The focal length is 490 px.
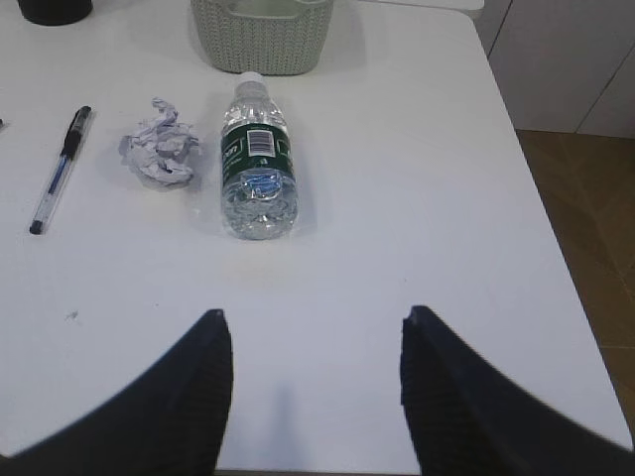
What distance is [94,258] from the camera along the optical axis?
38.3cm

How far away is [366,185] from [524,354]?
0.643ft

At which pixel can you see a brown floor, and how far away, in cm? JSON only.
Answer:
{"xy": [595, 228], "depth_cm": 149.7}

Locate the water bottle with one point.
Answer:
(257, 169)

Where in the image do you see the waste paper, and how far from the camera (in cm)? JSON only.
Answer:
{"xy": [159, 154], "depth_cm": 40.8}

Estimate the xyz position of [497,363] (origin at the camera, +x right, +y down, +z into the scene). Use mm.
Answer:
(132, 107, 362)

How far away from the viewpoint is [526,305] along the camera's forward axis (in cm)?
39.6

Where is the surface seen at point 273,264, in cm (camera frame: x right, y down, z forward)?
(-3.8, 3.7, 39.7)

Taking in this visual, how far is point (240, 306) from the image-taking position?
14.54 inches

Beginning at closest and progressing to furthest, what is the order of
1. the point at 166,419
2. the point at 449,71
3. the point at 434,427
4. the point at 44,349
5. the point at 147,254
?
the point at 166,419
the point at 434,427
the point at 44,349
the point at 147,254
the point at 449,71

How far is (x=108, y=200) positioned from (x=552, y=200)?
1.459m

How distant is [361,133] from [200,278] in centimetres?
23.1

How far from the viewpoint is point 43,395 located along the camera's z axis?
316 millimetres

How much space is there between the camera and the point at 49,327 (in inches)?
13.54

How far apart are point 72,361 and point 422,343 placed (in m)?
0.306

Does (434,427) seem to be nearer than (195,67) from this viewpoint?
Yes

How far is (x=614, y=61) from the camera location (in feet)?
4.794

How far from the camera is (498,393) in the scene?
0.263 feet

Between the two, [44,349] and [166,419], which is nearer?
[166,419]

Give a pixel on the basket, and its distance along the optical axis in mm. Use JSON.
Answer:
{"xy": [263, 35], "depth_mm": 502}

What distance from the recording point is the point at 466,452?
0.250 feet
